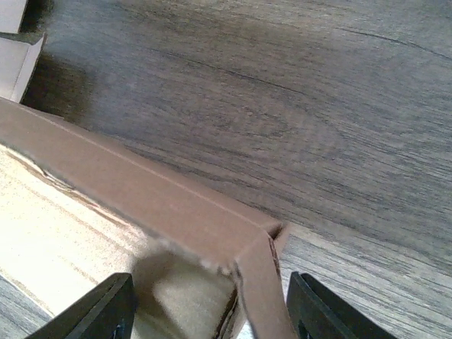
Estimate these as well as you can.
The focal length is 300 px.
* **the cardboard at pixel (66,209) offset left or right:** 50 mm left
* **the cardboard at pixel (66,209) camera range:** 102 mm
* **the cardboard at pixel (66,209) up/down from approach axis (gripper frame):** 20 mm up
